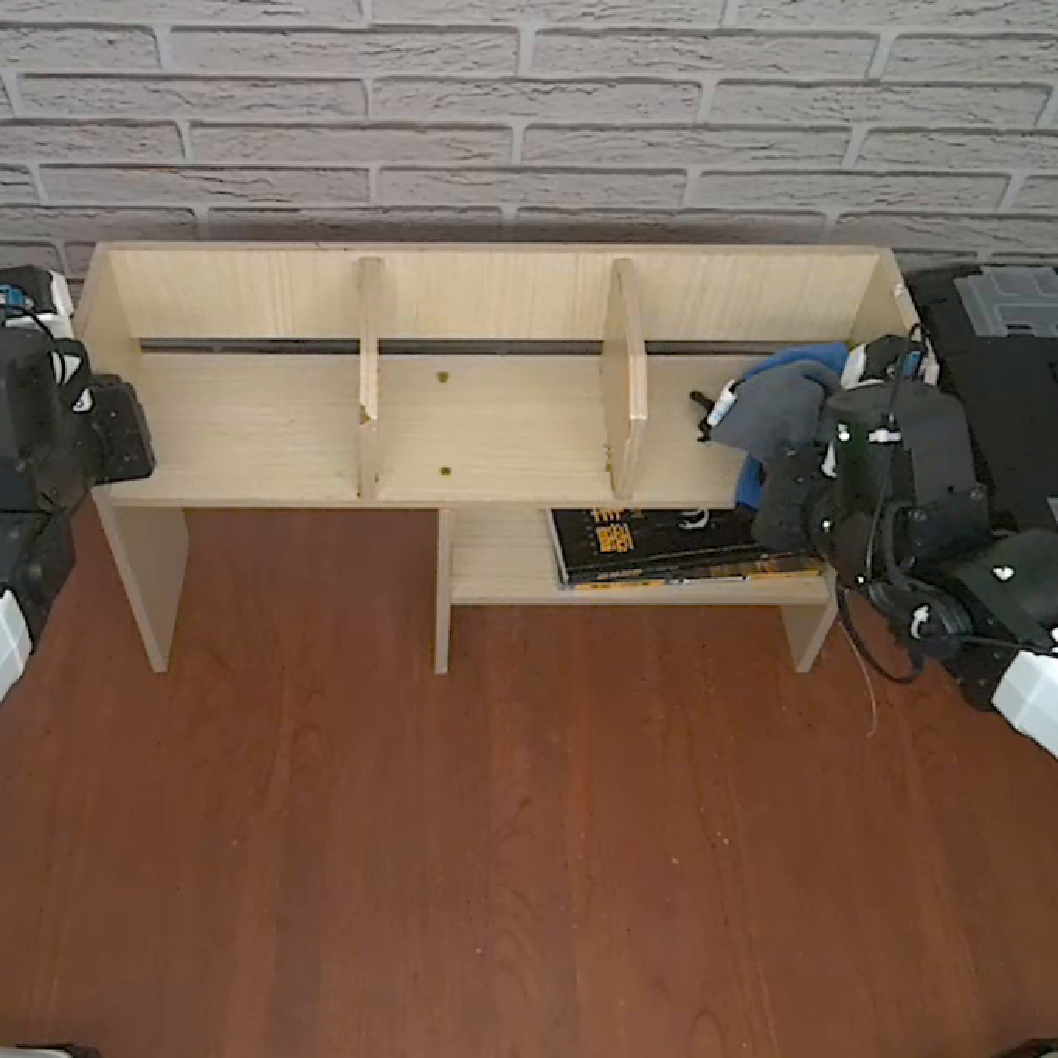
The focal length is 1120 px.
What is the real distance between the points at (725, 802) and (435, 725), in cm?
25.0
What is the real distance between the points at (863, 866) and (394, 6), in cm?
80.4
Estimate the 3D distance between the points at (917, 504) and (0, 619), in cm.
46.1
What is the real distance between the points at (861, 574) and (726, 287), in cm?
29.6
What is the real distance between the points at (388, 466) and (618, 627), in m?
0.326
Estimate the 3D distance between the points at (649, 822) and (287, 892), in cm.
29.7
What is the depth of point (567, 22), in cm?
95.6
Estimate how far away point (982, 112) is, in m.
1.024
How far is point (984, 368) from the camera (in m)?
1.019
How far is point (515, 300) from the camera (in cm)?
84.6
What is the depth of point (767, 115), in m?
1.025
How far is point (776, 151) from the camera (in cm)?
105.9
